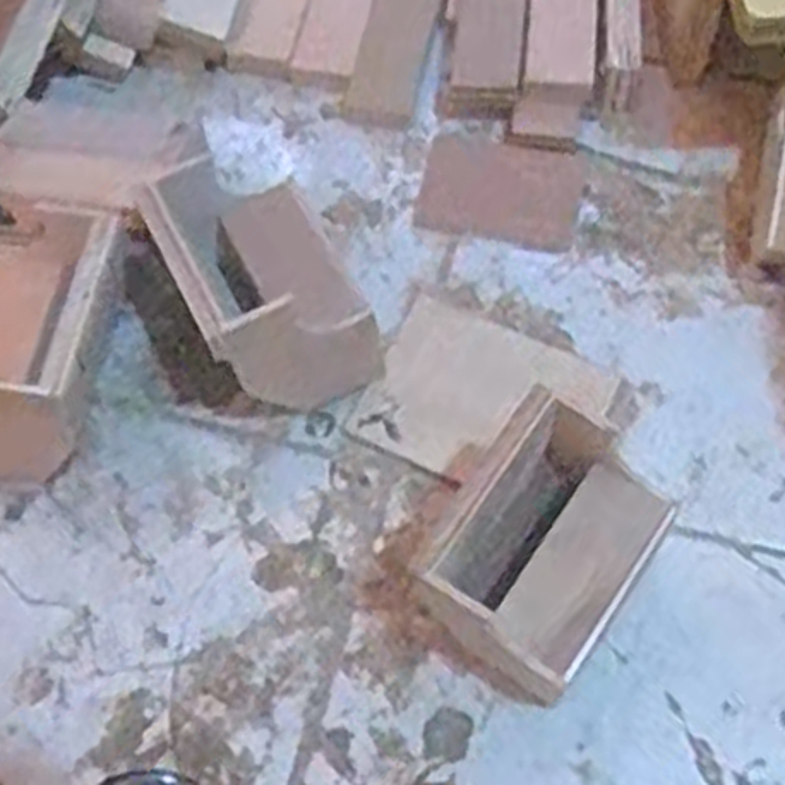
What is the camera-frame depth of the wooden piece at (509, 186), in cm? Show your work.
Edges: (423, 178), (579, 208)
True span across the view ≈ 9.2 cm
Span in pixels = √((579 − 423)² + (208 − 178)²) = 159 px
Focal length ≈ 1150 px
Distance = focal length × true span ÷ span in pixels = 1150 × 9.2 ÷ 159 = 66.5 cm
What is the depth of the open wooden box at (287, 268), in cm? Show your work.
Edges: (196, 158), (329, 401)
True span across the view ≈ 14.0 cm
Span in pixels = √((329 − 196)² + (401 − 158)²) = 277 px
Distance = focal length × true span ÷ span in pixels = 1150 × 14.0 ÷ 277 = 58.1 cm
